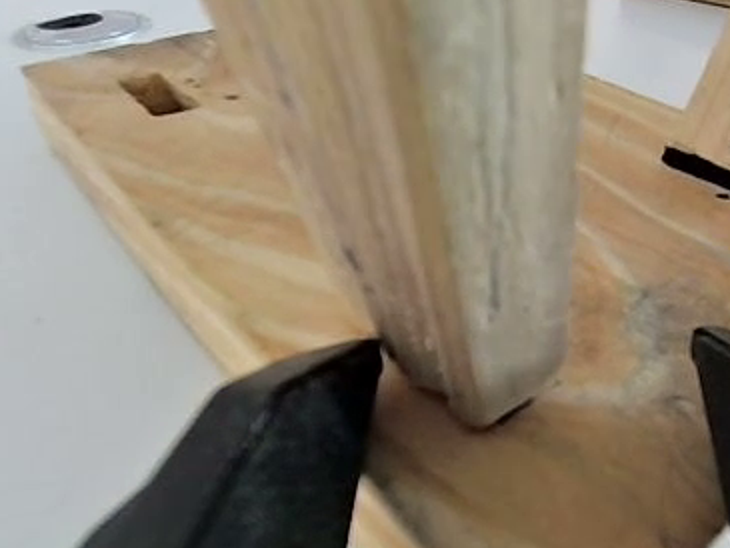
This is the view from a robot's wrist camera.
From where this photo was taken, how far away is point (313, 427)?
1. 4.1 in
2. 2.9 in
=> 2.
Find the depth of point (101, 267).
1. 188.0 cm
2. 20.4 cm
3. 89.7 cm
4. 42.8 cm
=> 2.
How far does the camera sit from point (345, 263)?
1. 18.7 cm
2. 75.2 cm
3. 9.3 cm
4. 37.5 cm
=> 3.
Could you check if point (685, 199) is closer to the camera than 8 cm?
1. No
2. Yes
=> 1.
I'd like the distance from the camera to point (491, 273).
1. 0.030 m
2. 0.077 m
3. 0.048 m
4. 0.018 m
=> 2.
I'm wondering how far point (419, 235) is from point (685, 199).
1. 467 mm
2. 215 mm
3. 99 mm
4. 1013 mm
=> 3.
